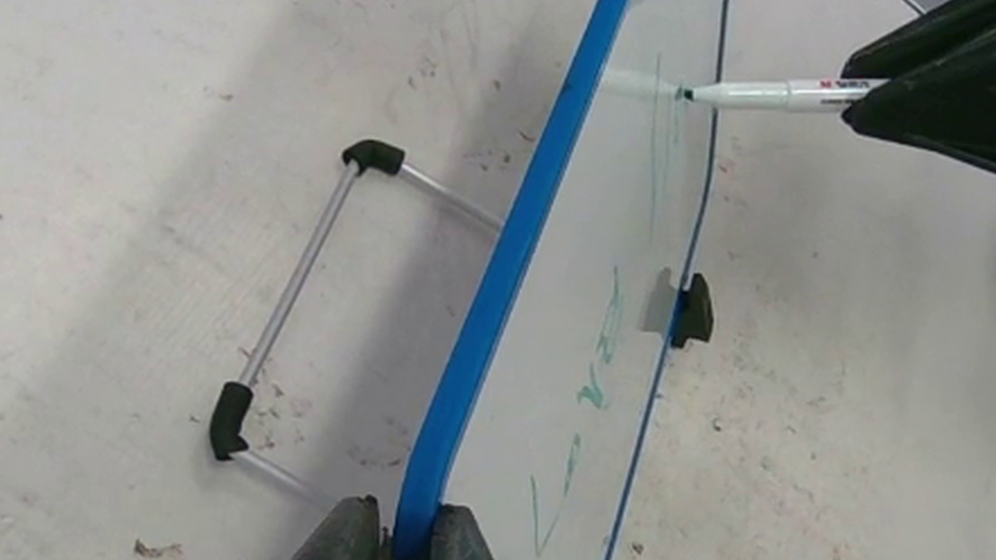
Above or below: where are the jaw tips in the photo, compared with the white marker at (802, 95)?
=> In the photo, the jaw tips are below the white marker at (802, 95).
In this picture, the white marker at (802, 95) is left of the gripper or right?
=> Confirmed: right.
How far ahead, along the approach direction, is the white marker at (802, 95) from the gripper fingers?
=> Close to 0.189 meters.
